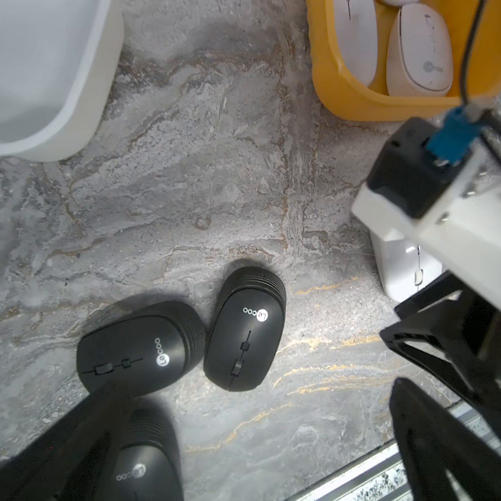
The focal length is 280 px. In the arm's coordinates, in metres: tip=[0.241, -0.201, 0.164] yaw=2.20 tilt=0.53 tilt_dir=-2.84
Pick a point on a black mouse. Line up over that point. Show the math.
Black mouse: pixel (250, 308)
Where the gripper would land: (231, 315)
Gap right in the image: about 0.015 m
Gap up in the image: about 0.005 m
Image right, in the arm's axes = (cos(yaw), sin(yaw)) = (cos(2.20), sin(2.20)) = (-0.589, 0.808)
Image up, in the arm's axes = (-sin(yaw), cos(yaw)) = (-0.808, -0.589)
Move = gap right * image right + gap up * image up = 0.015 * (-0.589, 0.808) + 0.005 * (-0.808, -0.589) = (-0.013, 0.009) m
New position = tip + move = (0.241, -0.201) + (-0.013, 0.009) = (0.228, -0.192) m
Distance to move = sqrt((-0.013)^2 + 0.009^2) = 0.016 m
Lined up before moving (within 0.02 m)? 0.016 < 0.02, so yes
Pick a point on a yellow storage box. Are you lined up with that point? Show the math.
Yellow storage box: pixel (355, 101)
Where the gripper would land: (231, 315)
Gap right in the image: about 0.096 m
Gap up in the image: about 0.156 m
Image right, in the arm's axes = (cos(yaw), sin(yaw)) = (cos(2.20), sin(2.20)) = (-0.589, 0.808)
Image up, in the arm's axes = (-sin(yaw), cos(yaw)) = (-0.808, -0.589)
Move = gap right * image right + gap up * image up = 0.096 * (-0.589, 0.808) + 0.156 * (-0.808, -0.589) = (-0.183, -0.014) m
New position = tip + move = (0.241, -0.201) + (-0.183, -0.014) = (0.058, -0.215) m
Distance to move = sqrt((-0.183)^2 + (-0.014)^2) = 0.184 m
Lined up (within 0.02 m)? 0.184 >= 0.02, so no
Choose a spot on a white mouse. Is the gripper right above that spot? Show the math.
White mouse: pixel (353, 49)
Where the gripper would land: (231, 315)
Gap right in the image: about 0.108 m
Gap up in the image: about 0.213 m
Image right, in the arm's axes = (cos(yaw), sin(yaw)) = (cos(2.20), sin(2.20)) = (-0.589, 0.808)
Image up, in the arm's axes = (-sin(yaw), cos(yaw)) = (-0.808, -0.589)
Move = gap right * image right + gap up * image up = 0.108 * (-0.589, 0.808) + 0.213 * (-0.808, -0.589) = (-0.236, -0.038) m
New position = tip + move = (0.241, -0.201) + (-0.236, -0.038) = (0.005, -0.239) m
Distance to move = sqrt((-0.236)^2 + (-0.038)^2) = 0.239 m
Lined up (within 0.02 m)? 0.239 >= 0.02, so no
